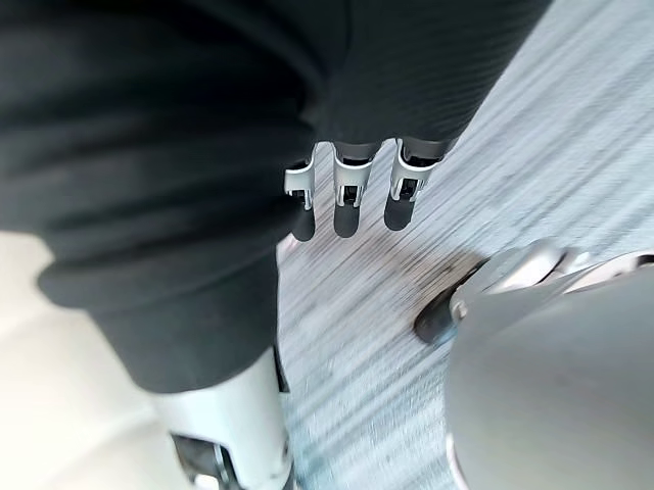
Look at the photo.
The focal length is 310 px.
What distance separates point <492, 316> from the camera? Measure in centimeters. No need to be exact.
approximately 20 centimeters
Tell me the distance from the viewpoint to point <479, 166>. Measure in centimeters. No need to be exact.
approximately 54 centimeters
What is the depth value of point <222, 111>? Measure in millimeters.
approximately 47 millimeters
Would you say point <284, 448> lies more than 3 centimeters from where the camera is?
yes
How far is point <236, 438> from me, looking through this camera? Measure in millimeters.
approximately 68 millimeters
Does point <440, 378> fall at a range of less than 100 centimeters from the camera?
yes
